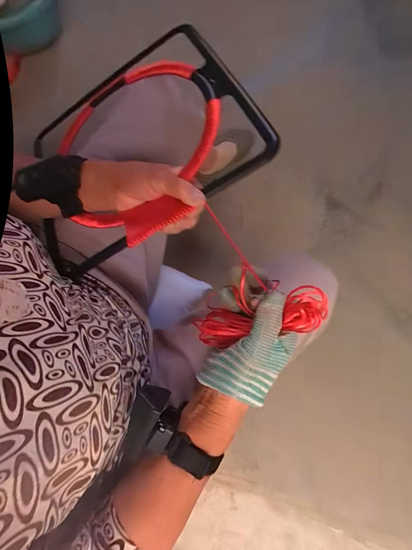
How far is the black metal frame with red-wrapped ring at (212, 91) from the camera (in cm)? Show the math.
Endpoints: (46, 247), (259, 106)
Actual span ~ 37.0 cm
Apparent span = sqrt((259 - 46)**2 + (247 - 106)**2) = 255 px
Focal length ~ 280 px
Depth = focal length * actual span / apparent span = 280 * 37.0 / 255 = 40.6 cm
